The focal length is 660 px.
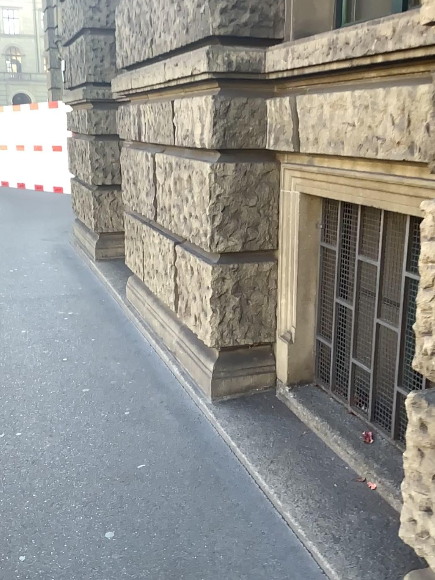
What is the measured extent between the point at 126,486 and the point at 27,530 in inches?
17.5

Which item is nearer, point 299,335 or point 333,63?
point 333,63

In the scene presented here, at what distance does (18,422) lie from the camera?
3.41 meters

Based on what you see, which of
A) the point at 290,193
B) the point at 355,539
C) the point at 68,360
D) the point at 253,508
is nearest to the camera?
the point at 355,539

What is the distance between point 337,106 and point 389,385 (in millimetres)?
1155

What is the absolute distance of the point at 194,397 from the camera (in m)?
3.61

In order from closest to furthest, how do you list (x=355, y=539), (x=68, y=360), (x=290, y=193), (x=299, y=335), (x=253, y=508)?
(x=355, y=539) < (x=253, y=508) < (x=290, y=193) < (x=299, y=335) < (x=68, y=360)

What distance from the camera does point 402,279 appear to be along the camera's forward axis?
256cm

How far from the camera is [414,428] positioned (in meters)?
1.75

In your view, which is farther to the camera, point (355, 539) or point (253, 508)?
point (253, 508)

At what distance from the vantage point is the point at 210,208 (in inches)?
131

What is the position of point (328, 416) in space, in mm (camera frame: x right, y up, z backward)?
(520, -593, -3089)

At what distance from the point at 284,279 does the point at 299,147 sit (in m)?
0.70

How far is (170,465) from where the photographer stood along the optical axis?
9.67 feet

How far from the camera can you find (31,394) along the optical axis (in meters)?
3.75

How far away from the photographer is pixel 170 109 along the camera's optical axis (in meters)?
3.74

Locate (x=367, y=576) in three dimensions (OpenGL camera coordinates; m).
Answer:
(0.49, -0.93, -2.13)

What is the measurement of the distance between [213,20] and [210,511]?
87.8 inches

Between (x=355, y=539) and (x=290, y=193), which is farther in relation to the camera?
(x=290, y=193)

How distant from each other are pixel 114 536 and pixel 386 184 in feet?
5.35

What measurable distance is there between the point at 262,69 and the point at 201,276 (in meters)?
1.07

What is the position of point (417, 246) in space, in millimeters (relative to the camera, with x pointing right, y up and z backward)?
(665, 147, -2170)

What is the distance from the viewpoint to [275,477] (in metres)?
2.75
